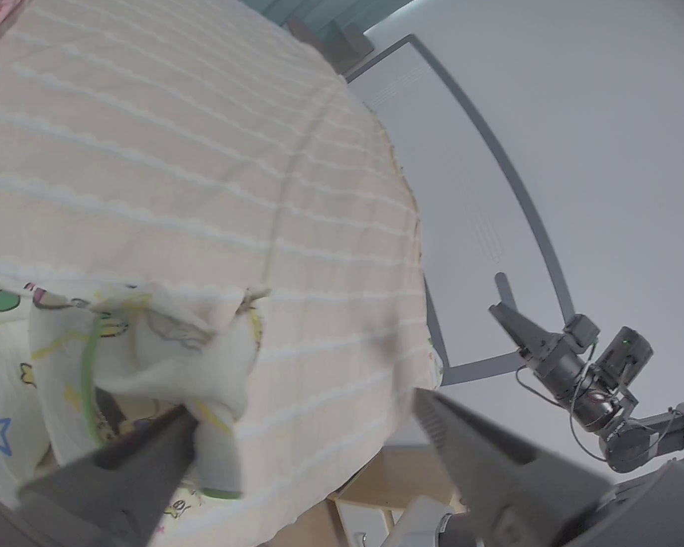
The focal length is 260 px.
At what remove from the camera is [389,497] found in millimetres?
692

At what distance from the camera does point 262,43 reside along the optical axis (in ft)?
1.968

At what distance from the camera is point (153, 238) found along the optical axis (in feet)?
0.738

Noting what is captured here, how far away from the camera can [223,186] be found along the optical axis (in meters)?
0.327

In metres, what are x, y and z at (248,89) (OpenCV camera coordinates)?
(-0.196, -0.402, 0.459)

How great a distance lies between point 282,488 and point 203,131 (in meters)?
0.498

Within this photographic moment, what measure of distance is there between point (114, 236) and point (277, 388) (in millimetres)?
249

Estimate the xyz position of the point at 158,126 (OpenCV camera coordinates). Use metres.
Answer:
(-0.240, -0.196, 0.259)

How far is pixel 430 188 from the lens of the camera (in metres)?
0.907

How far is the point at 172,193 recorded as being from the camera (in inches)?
10.16

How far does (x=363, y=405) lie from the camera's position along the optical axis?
0.414 meters

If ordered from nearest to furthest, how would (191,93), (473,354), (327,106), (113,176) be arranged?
(113,176) < (191,93) < (327,106) < (473,354)

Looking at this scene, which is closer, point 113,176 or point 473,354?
point 113,176

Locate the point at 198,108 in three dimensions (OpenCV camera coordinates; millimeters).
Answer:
(-224, -266, 328)

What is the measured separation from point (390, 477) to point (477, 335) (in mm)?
593

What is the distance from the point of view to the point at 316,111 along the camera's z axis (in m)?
0.610

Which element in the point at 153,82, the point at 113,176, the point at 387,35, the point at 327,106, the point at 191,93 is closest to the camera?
the point at 113,176

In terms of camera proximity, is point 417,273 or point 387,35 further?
point 387,35

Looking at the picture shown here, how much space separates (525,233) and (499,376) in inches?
17.87

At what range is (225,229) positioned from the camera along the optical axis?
0.310 metres

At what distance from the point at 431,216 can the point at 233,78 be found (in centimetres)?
74.9

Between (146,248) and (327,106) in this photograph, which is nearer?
(146,248)

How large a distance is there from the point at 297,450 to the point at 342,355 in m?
0.167
